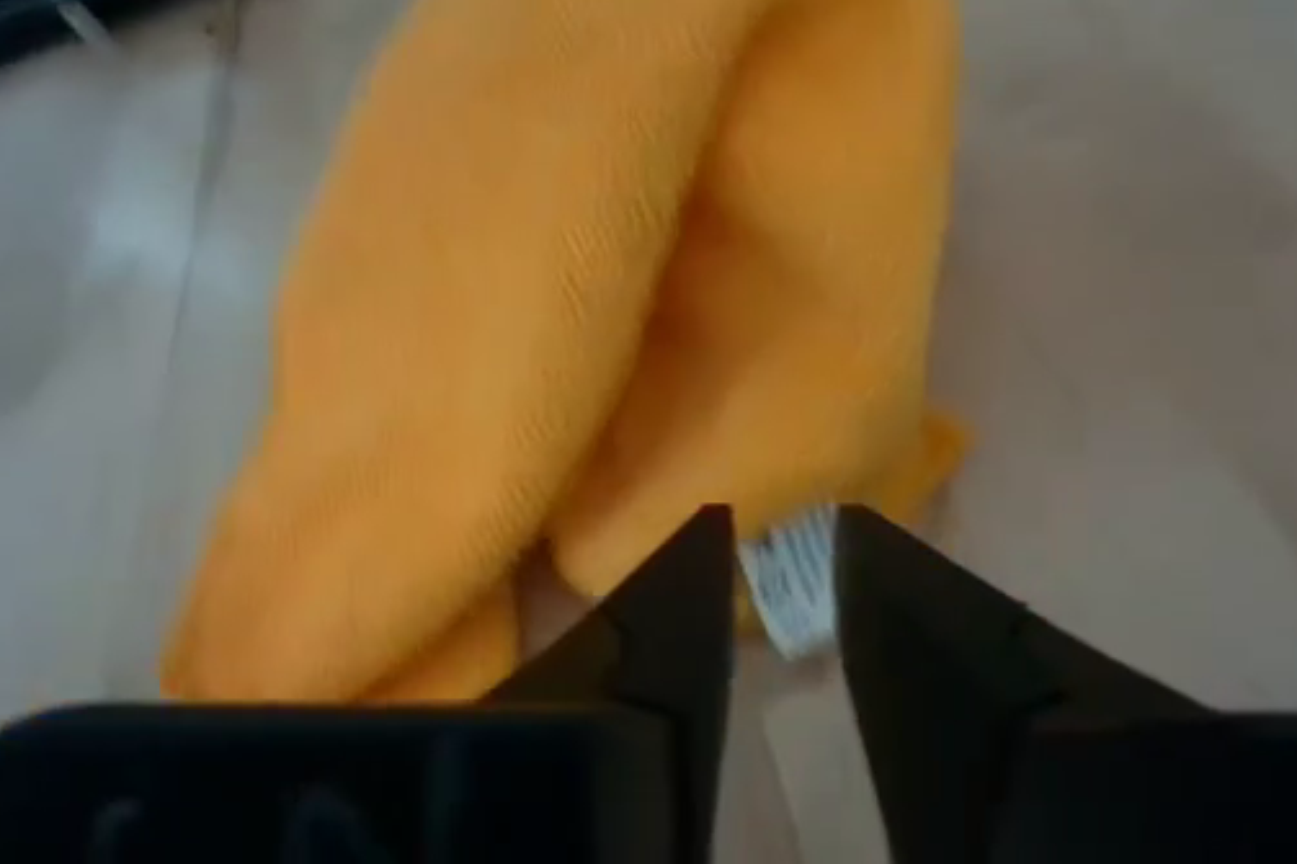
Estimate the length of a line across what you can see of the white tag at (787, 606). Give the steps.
Real size: about 2.3 cm
Opposite edges: (786, 656), (789, 522)
Size in the image = sqrt((789 - 786)^2 + (656 - 522)^2) = 134 px
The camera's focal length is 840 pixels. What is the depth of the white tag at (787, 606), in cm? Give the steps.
Depth = focal length * real size / size in the image = 840 * 2.3 / 134 = 14.4 cm
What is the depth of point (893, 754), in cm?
8.2
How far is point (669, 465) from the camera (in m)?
0.139
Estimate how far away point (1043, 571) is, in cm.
14.1
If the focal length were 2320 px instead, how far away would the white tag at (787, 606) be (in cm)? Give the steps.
Depth = focal length * real size / size in the image = 2320 * 2.3 / 134 = 39.8 cm
